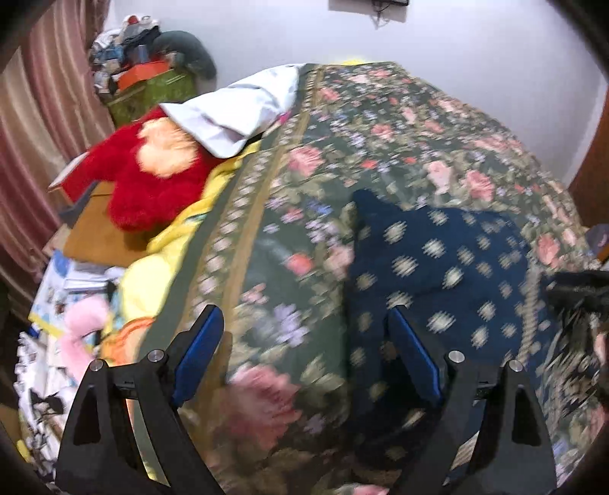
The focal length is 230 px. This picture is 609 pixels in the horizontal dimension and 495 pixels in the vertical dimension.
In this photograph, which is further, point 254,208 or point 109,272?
point 109,272

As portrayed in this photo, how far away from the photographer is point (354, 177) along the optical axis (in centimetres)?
28.1

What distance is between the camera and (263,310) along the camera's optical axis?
153 mm

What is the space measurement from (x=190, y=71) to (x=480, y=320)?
1.645 metres

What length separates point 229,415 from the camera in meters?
0.108

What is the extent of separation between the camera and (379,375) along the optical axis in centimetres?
10.9

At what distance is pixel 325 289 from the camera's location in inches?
7.07

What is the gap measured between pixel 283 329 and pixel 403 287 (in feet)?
0.266

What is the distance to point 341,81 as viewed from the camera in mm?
473

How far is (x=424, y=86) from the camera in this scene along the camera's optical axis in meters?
0.490

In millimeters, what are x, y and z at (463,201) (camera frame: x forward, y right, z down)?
(267, 219, -61)

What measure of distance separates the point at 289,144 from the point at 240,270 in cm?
23.6

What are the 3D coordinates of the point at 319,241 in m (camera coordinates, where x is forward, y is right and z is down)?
(0.211, 0.012, -0.003)

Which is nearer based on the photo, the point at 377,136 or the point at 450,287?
the point at 450,287

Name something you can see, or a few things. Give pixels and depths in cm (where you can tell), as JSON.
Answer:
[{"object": "white cloth", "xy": [236, 110], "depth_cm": 38.7}, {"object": "floral bedspread", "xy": [342, 152], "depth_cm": 30.8}, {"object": "navy garment", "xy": [437, 266], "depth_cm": 11.7}, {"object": "striped curtain", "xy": [41, 126]}, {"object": "green box", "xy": [152, 91], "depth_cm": 81.2}, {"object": "yellow sheet", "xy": [152, 274], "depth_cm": 16.8}]

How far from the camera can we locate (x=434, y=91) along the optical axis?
1.630 ft

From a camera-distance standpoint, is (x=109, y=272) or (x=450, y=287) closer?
(x=450, y=287)

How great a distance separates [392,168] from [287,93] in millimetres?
351
